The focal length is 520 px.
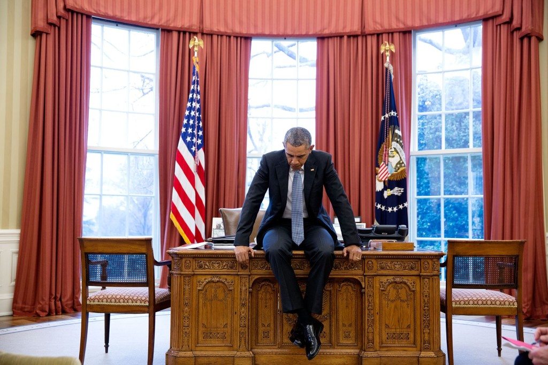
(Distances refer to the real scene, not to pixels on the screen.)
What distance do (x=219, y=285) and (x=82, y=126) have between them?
316cm

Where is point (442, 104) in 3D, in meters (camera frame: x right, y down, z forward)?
(1.99, -0.92, 6.18)

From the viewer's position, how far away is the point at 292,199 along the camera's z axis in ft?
11.1

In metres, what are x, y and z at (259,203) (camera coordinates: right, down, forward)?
(-0.09, 0.14, 3.43)

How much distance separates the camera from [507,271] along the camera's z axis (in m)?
3.48

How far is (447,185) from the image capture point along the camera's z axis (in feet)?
20.1

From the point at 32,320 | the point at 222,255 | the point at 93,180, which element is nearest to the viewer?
the point at 222,255

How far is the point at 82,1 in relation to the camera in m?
5.67

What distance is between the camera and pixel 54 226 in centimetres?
539

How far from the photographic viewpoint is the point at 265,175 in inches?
136

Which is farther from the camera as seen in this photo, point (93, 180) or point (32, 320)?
point (93, 180)

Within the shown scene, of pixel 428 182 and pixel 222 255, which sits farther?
pixel 428 182

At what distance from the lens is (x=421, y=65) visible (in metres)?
6.30

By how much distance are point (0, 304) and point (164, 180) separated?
6.80 ft

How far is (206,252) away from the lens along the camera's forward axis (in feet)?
10.7

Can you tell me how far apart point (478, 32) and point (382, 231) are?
3.31m

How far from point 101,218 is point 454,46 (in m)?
4.56

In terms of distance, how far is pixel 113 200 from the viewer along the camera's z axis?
20.0ft

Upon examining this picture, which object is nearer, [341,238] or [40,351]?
[40,351]

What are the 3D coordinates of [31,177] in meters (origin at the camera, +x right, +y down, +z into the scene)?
(-2.48, -0.05, 5.37)

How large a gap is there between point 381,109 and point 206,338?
3732 millimetres

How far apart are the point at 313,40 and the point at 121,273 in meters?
4.15

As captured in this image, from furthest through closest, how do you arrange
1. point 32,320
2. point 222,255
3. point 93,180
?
point 93,180, point 32,320, point 222,255
